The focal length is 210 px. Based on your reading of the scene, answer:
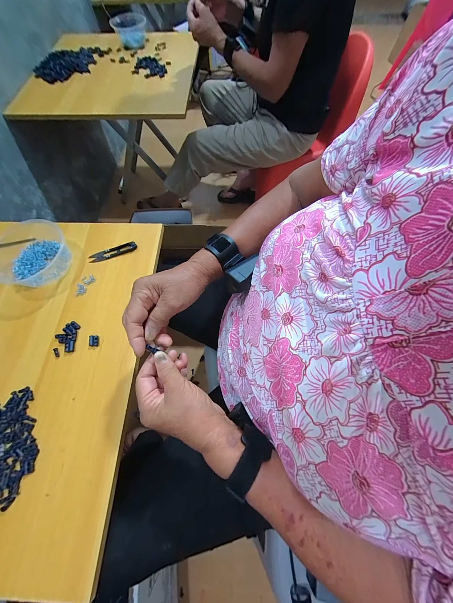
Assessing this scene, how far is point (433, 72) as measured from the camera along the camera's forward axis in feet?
0.464

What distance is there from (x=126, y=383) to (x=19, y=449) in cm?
17.4

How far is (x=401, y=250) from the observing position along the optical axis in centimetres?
14.2

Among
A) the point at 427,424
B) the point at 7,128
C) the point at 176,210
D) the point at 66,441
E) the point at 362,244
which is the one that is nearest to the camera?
the point at 427,424

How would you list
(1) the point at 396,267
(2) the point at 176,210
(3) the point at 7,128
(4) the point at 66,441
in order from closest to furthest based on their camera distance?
(1) the point at 396,267, (4) the point at 66,441, (3) the point at 7,128, (2) the point at 176,210

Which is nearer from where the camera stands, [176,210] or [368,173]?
[368,173]

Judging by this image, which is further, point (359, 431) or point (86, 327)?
point (86, 327)

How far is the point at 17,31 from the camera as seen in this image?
24.42 inches

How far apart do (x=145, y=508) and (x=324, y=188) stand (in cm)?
51.5

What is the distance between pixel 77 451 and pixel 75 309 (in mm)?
239

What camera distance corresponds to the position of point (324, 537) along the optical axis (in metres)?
0.183

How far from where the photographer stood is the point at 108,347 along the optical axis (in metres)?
0.377

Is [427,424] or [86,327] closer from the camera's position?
[427,424]

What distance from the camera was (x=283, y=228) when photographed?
0.235 m

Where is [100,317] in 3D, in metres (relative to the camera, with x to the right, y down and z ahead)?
(-0.240, 0.031, 0.403)

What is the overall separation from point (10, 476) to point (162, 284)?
368mm

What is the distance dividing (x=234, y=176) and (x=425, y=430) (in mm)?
1361

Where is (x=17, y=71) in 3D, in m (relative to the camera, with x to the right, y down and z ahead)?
(-0.686, -0.759, 0.696)

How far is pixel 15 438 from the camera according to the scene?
12.77 inches

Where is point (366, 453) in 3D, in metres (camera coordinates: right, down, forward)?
(0.090, 0.098, 0.136)

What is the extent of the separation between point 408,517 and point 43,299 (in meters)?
0.567

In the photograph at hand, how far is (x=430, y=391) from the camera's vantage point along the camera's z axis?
0.395 feet

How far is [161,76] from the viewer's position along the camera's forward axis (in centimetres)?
71.1
